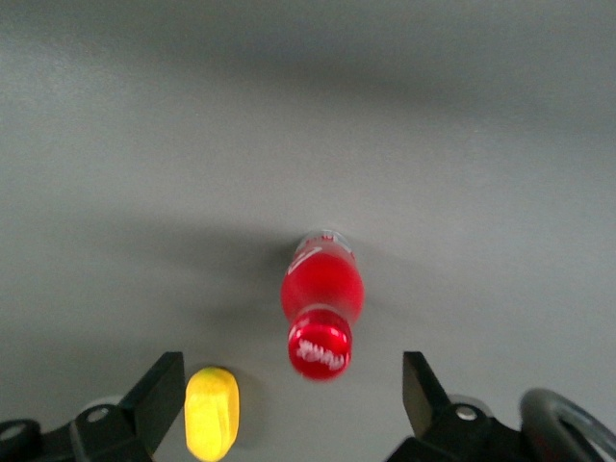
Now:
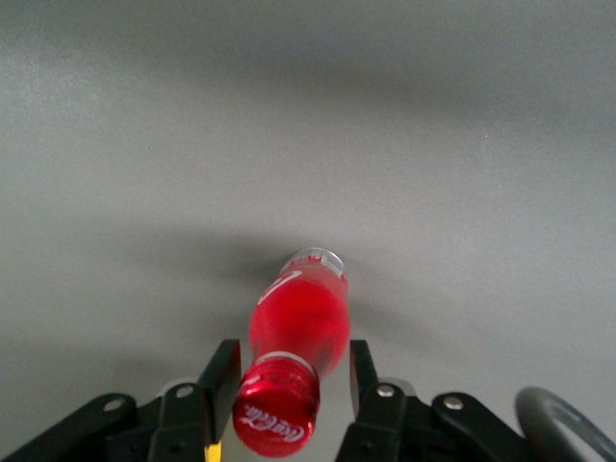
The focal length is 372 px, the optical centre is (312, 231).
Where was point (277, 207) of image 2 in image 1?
[290, 193]
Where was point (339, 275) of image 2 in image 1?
[349, 252]
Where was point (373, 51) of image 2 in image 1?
[378, 53]
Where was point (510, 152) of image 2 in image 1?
[497, 145]
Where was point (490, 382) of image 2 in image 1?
[476, 347]
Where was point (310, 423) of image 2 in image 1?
[347, 354]
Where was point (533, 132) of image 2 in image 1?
[517, 127]
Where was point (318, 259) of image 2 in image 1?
[330, 238]
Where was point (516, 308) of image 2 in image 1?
[500, 282]
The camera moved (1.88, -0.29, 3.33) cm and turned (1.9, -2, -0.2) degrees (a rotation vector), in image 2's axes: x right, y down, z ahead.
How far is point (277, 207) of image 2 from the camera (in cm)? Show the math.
Match in image 1: (290, 193)
Lens distortion: small
With the camera's turn undone = (290, 193) rotated by (-1.9, 2, 0.2) degrees = (303, 205)
Parallax in x = 303 - 277 = 26 px
Pixels from centre = 303 - 312 = -9 px
Depth = (focal length · move right - pixels from centre · move ahead) / parallax = (372 · 1.88 - (-9) · 3.33) / 26 = (699.36 - (-29.97)) / 26 = 729.33 / 26 = 28.1 cm
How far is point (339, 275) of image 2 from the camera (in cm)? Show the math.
Match in image 1: (349, 252)
Lens distortion: small
With the camera's turn undone = (349, 252) rotated by (-1.9, 2, 0.2) degrees = (362, 265)
Parallax in x = 362 - 339 = 23 px
Pixels from centre = 362 - 312 = 50 px
Depth = (focal length · move right - pixels from centre · move ahead) / parallax = (372 · 1.88 - 50 · 3.33) / 23 = (699.36 - 166.5) / 23 = 532.86 / 23 = 23.2 cm
